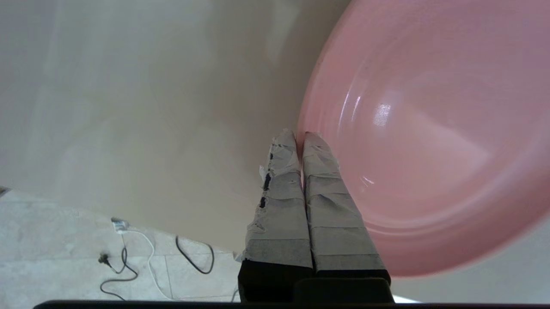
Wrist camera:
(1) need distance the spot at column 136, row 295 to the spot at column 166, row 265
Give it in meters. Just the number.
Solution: 0.280
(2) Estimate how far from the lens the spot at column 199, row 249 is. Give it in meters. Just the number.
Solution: 1.380
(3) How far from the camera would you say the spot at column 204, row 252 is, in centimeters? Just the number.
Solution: 139.4
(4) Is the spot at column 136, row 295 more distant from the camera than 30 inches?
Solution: yep
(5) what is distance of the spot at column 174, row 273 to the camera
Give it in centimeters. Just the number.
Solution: 144.4
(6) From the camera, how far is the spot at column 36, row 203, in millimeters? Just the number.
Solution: 1173
